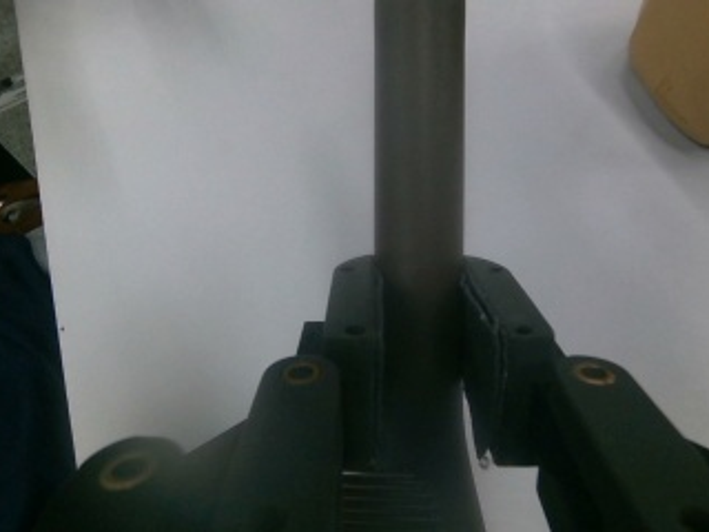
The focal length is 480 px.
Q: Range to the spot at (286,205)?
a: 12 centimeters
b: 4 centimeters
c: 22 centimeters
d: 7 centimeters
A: c
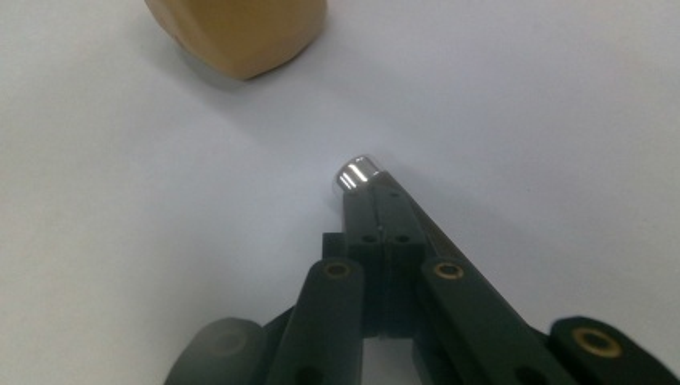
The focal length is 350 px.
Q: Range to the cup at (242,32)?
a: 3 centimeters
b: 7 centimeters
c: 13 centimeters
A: c
